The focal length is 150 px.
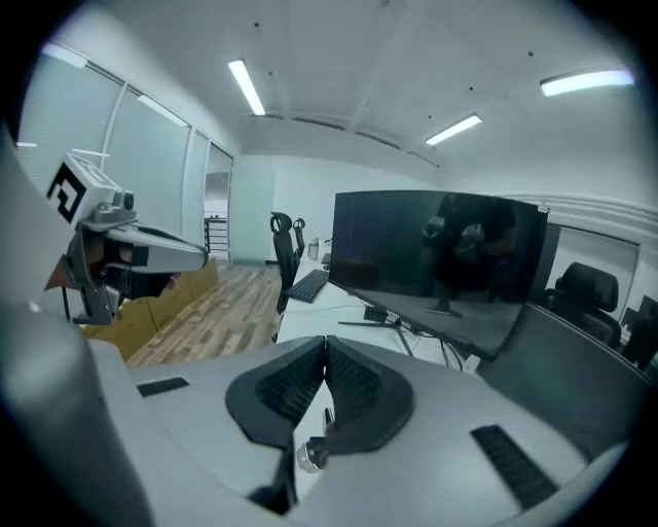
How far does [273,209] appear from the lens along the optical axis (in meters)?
3.322

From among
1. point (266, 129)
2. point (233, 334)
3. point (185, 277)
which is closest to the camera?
point (233, 334)

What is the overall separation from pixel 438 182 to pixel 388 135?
1.985 m

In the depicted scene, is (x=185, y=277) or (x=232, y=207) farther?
(x=232, y=207)

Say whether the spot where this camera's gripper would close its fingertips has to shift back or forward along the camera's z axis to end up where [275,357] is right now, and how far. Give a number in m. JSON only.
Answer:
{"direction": "back", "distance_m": 0.038}

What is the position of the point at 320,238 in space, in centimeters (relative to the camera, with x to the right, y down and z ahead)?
(-19.2, -53.4, 356.5)

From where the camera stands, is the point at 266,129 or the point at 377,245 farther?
the point at 266,129

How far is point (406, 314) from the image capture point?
41.9 centimetres

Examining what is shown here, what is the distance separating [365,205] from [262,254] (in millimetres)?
3438

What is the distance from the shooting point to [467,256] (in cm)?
28.3

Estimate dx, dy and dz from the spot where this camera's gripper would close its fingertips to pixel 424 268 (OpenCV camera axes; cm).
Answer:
(25.5, -3.5, 26.0)

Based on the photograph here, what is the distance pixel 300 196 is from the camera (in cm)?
332.8

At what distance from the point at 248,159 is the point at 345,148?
2266 millimetres

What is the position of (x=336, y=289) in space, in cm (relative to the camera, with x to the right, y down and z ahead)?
(4.5, 15.8, 85.3)

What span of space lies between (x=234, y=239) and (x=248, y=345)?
2.749m

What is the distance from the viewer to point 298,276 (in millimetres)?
1001

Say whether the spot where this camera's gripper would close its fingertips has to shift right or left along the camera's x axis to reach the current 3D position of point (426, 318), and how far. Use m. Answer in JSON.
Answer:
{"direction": "right", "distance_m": 0.276}

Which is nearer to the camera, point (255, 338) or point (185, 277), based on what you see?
point (255, 338)

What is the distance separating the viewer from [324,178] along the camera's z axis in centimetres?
330.7

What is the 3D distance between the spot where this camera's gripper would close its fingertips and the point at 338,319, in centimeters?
50.7

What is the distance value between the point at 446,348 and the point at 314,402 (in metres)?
0.468

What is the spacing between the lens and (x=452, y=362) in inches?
13.99

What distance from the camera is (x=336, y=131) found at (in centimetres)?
308.3

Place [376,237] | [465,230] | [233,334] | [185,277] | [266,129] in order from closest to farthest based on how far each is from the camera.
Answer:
1. [465,230]
2. [376,237]
3. [233,334]
4. [185,277]
5. [266,129]

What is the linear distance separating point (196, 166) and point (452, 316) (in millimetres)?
3170

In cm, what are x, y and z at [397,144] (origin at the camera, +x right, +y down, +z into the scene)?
(180.1, -305.4, 330.9)

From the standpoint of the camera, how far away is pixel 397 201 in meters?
0.395
